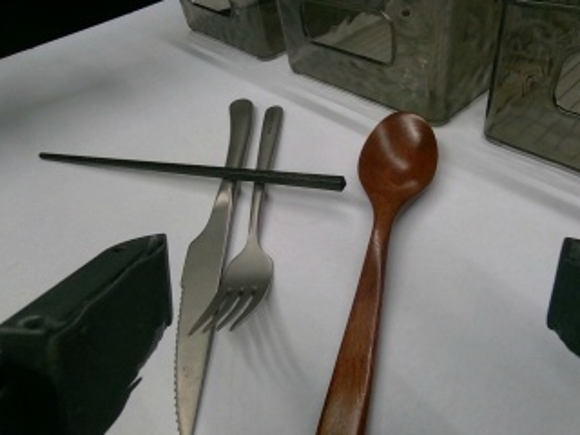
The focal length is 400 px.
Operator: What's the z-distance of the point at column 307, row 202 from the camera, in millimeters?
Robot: 212
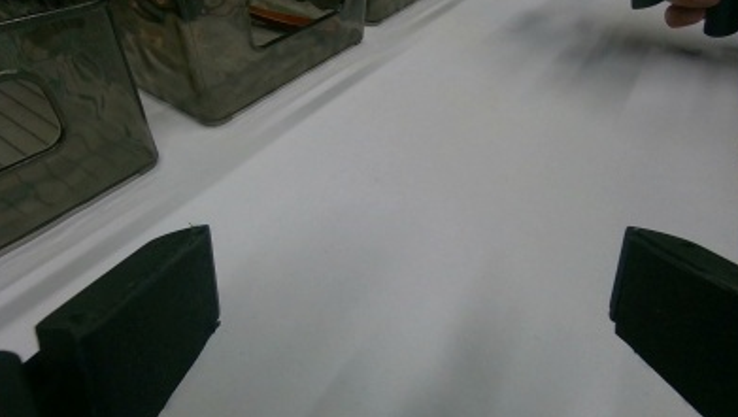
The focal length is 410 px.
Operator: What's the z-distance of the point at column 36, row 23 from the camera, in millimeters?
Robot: 138
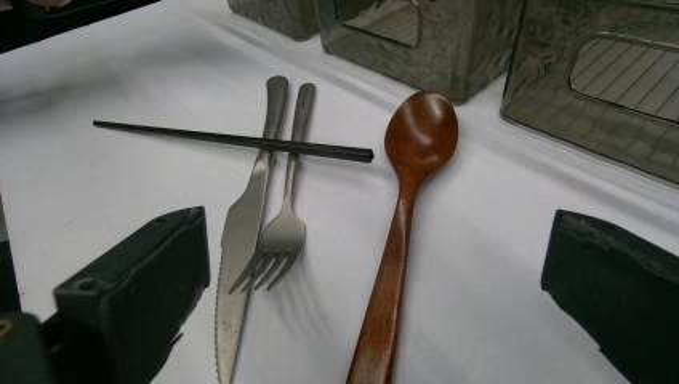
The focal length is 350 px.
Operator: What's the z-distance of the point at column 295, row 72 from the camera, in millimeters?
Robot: 296
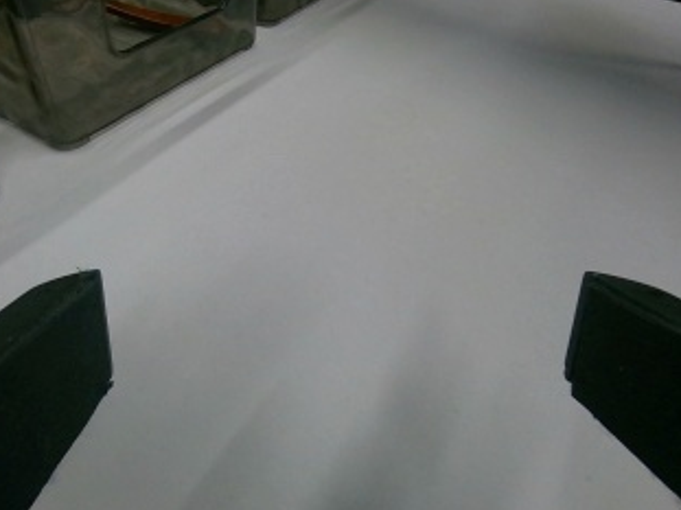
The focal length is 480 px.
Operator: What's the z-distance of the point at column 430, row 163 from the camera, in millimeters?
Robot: 238
